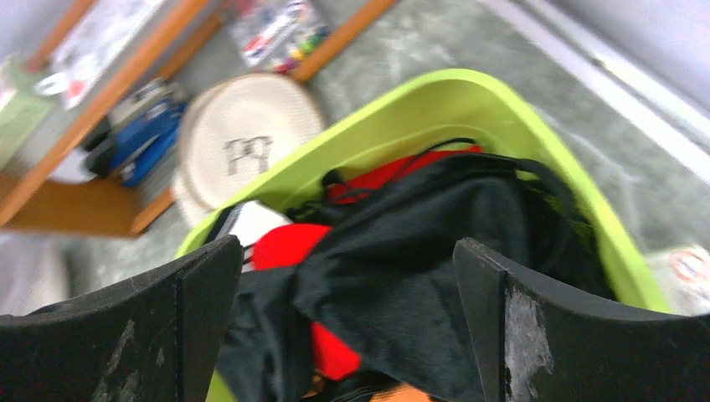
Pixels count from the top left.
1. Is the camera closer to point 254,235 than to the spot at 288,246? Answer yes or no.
no
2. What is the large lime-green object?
A tub or basket
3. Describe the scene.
A lime-green tub holds crumpled black fabric with some red items showing beneath it. Two dark gripper fingers reach in from the bottom of the view. Behind the tub is a grey floor with a wooden frame or shelf, a round pale object and other blurry items.
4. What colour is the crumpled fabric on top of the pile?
The crumpled fabric is black.
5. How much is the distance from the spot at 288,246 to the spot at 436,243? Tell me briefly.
Estimated: 110mm.
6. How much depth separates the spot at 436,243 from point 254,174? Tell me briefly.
Roughly 148mm farther from the camera.
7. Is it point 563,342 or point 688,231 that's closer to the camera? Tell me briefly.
Going with point 563,342.
